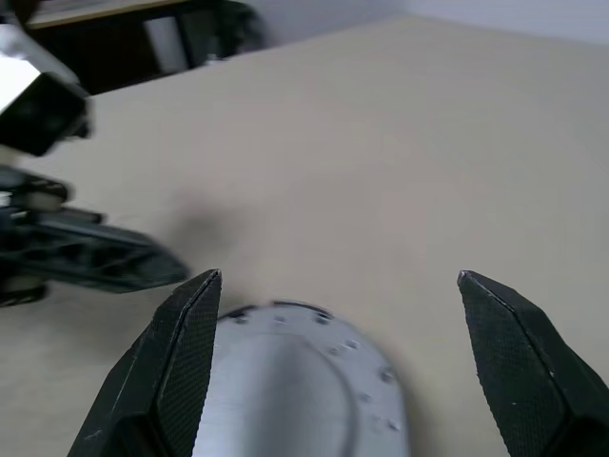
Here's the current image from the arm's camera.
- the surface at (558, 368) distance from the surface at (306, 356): 9 cm
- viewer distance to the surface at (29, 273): 15 cm
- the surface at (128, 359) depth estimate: 7 cm
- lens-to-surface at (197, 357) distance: 8 cm
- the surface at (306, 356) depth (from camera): 14 cm
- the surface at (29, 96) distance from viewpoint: 15 cm
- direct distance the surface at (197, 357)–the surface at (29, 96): 14 cm
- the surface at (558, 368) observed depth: 7 cm
